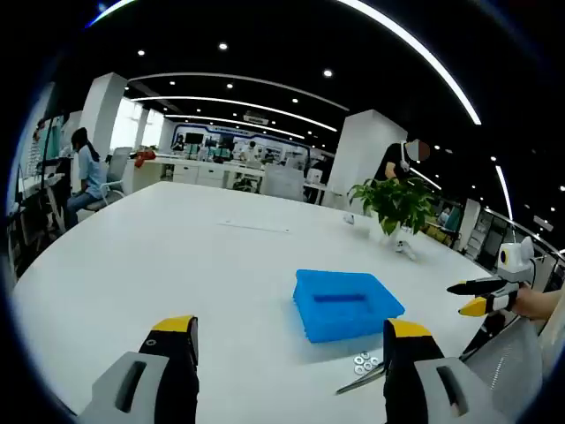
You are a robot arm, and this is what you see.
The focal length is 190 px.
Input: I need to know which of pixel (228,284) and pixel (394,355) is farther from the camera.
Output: Pixel (228,284)
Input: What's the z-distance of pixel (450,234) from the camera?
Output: 131.2 centimeters
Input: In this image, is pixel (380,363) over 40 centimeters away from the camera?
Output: No
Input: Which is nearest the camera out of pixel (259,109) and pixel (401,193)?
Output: Pixel (401,193)
